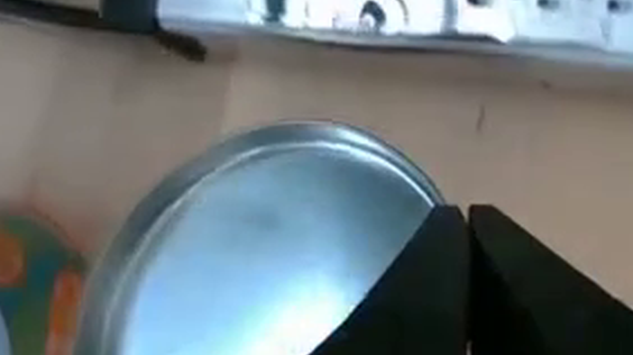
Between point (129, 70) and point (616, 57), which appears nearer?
point (616, 57)

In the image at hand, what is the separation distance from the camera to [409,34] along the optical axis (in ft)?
0.507

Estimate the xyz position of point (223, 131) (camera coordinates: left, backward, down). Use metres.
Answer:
(0.027, -0.216, -0.014)

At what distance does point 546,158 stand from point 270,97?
0.279 ft

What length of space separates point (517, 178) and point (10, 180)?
14.7 cm

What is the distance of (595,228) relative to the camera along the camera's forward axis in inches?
8.53

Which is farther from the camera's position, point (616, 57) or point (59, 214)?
point (59, 214)

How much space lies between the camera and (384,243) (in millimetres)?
134

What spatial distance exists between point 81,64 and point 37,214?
0.145ft

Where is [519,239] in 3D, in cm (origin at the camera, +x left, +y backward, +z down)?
(-2.6, -9.3, 0.8)

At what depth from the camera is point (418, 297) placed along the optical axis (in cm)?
7.5

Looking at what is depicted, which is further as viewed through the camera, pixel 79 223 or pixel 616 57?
pixel 79 223

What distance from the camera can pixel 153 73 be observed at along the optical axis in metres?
0.216

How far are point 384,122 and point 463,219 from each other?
119 mm

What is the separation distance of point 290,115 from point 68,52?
0.066 m

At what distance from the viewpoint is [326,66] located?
0.707 ft

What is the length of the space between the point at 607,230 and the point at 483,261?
0.486ft

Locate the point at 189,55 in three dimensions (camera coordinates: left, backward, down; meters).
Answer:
(0.036, -0.210, -0.035)

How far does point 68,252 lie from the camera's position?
0.210 m

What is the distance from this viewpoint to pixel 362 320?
7.1 cm

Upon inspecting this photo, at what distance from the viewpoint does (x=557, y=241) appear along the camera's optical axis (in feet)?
0.713
